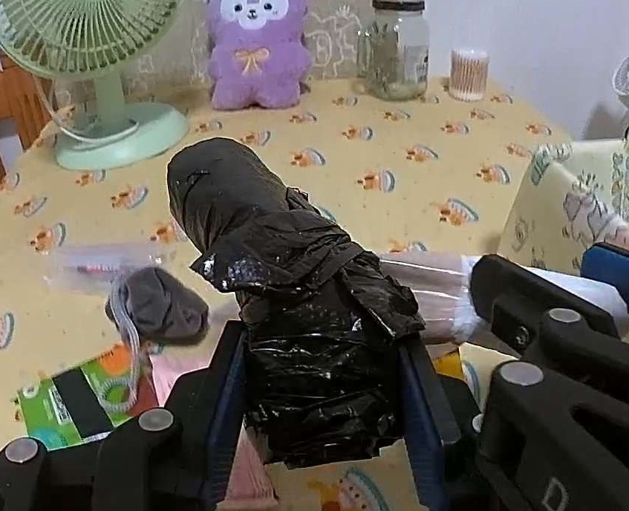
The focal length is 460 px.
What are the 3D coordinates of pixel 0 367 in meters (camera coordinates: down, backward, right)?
(0.078, -0.243, -0.205)

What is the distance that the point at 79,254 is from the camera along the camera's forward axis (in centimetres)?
30.4

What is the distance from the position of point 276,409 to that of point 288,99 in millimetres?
536

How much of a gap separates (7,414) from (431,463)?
0.26 m

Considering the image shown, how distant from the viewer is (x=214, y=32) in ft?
1.83

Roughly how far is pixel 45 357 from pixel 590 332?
0.29 m

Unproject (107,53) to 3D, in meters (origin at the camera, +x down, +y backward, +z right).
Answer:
(-0.193, -0.384, -0.205)

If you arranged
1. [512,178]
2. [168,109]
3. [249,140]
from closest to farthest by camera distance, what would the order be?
[512,178], [249,140], [168,109]

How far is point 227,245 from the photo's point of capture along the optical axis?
0.12 meters

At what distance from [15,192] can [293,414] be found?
47.3 centimetres

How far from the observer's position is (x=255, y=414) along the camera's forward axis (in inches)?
4.19

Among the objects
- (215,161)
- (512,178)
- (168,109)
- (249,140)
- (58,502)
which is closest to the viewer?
(58,502)

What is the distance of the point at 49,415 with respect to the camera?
19.3 centimetres

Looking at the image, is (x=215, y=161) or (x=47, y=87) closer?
(x=215, y=161)

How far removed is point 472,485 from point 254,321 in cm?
6.3

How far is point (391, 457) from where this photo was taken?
206 mm

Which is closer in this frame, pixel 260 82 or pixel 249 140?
pixel 249 140

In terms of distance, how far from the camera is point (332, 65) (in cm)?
67.6

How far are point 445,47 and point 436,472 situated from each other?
0.74 m

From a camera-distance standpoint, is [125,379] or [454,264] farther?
[125,379]

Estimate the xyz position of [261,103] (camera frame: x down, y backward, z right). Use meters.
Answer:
(-0.202, -0.586, -0.072)

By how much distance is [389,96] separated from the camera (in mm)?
603

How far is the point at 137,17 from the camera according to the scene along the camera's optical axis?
0.38m
